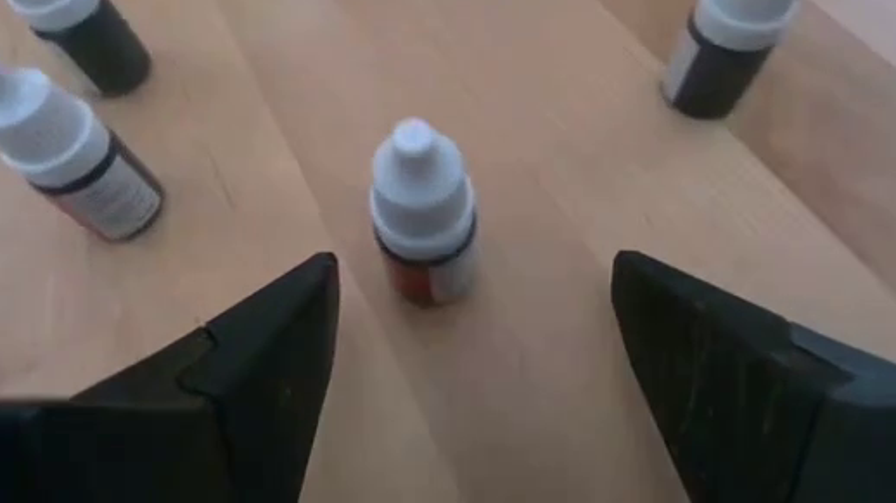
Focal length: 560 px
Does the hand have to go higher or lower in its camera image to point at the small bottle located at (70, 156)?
up
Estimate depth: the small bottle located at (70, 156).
around 0.103 m
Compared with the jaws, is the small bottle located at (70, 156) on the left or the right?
left
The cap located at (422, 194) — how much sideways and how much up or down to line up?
0.011 m to the left and 0.026 m up
